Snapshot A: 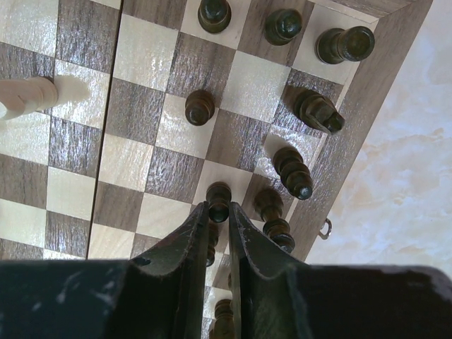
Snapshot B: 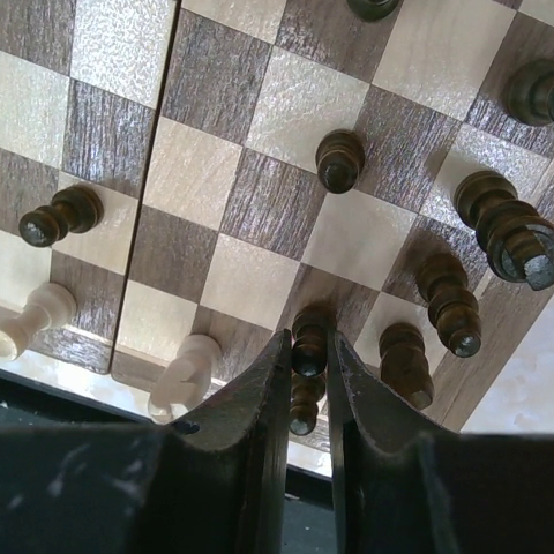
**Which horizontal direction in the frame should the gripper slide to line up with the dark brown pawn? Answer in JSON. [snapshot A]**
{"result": "right"}

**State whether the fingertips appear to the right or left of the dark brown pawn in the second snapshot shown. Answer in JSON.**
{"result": "right"}

